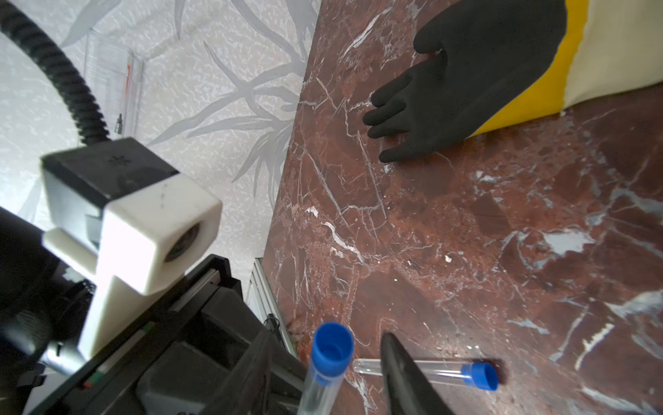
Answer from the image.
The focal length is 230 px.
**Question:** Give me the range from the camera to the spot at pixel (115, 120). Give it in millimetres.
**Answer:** About 415 mm.

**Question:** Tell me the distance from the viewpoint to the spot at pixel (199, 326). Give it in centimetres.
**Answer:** Approximately 12.5 cm.

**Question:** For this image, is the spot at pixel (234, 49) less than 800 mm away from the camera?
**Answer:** yes

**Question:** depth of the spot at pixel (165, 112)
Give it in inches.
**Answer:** Its depth is about 20.6 in.

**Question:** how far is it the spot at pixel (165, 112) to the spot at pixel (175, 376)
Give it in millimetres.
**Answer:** Roughly 578 mm.

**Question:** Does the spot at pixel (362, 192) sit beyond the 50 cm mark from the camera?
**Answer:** no

